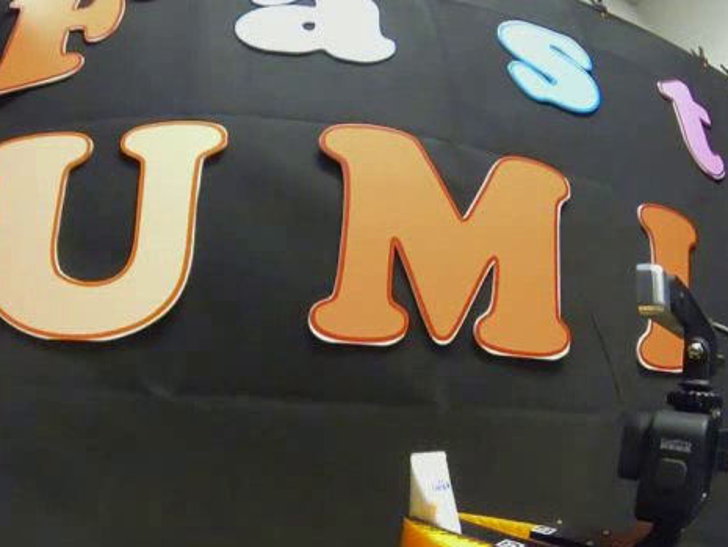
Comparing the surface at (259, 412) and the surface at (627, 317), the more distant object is the surface at (627, 317).
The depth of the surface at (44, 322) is 20.0 in.
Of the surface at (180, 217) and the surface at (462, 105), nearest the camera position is the surface at (180, 217).
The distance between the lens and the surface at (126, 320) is 20.9 in.
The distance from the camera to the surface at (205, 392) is 21.3 in.
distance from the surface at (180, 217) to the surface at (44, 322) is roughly 8.6 in
